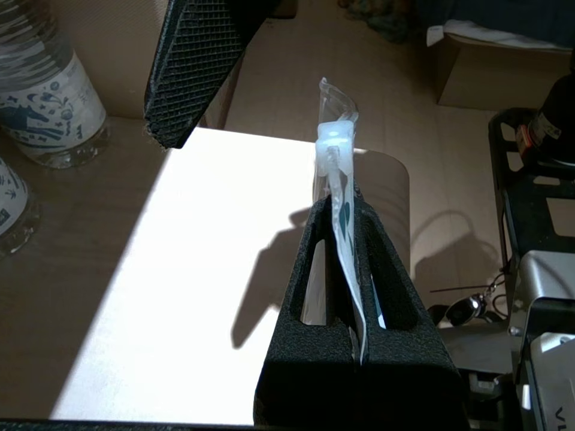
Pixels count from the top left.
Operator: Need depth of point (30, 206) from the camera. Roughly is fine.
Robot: The depth is 276 mm.
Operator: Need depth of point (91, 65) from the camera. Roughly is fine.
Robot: The depth is 303 mm.
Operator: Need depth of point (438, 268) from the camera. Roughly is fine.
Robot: The depth is 1090 mm.
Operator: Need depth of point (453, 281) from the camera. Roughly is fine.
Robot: The depth is 1068 mm.
